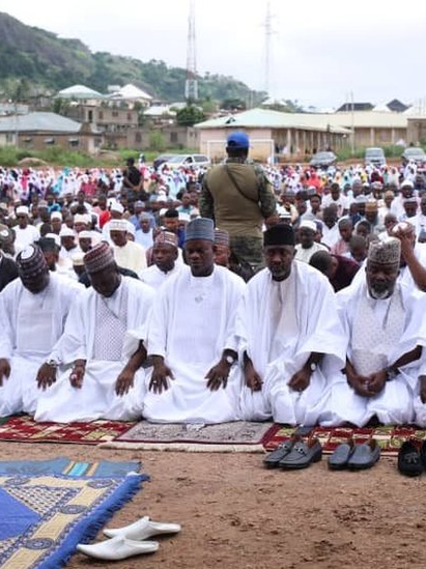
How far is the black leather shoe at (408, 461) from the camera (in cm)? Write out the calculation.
Edge pixels: (410, 440), (410, 476)
Real size parallel to the image plane ≈ 18.2 cm
Apparent size = 476 - 440 = 36 px
Focal length ≈ 1050 px
Distance from the camera = focal length · real size / apparent size = 1050 · 18.2 / 36 = 530.8 cm
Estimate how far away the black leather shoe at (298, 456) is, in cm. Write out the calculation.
Edge pixels: (279, 467), (322, 445)
Real size parallel to the image plane ≈ 25.3 cm
Apparent size = √((322 - 279)² + (467 - 445)²) = 48 px
Distance from the camera = focal length · real size / apparent size = 1050 · 25.3 / 48 = 553.4 cm
